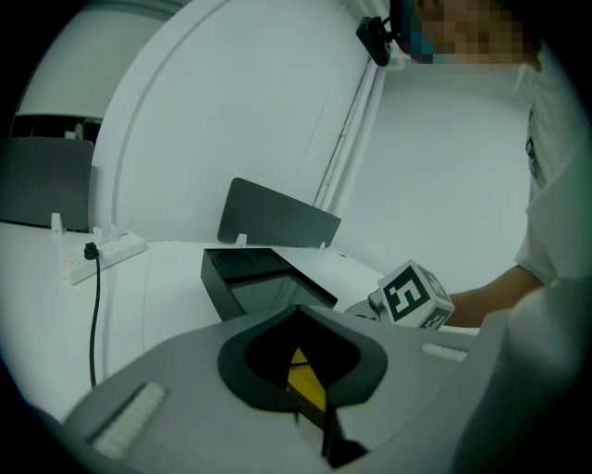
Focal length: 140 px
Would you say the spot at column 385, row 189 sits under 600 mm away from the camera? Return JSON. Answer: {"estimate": false}
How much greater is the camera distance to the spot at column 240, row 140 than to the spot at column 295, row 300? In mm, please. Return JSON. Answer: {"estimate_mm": 198}
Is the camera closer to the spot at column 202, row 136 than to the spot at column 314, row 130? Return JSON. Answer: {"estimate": true}
